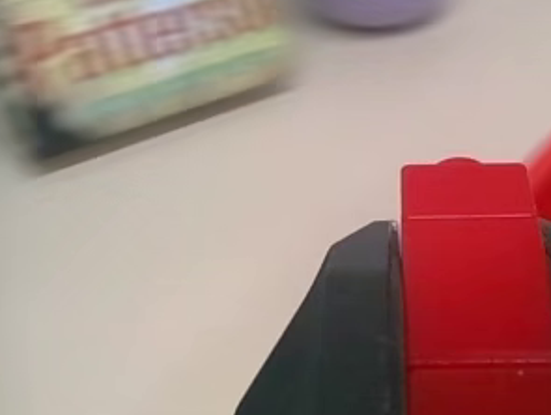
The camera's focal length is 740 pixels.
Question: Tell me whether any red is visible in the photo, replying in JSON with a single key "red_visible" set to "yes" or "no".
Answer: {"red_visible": "yes"}

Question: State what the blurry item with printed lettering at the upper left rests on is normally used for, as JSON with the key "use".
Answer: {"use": "supporting objects placed on it"}

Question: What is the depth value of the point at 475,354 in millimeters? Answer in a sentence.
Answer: The range from the camera to the point at 475,354 is 70mm.

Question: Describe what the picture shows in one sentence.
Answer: A close view of a pale surface with a red and dark grey piece at the lower right, a blurry package with printed lettering at the upper left, and part of a purple object at the top edge.

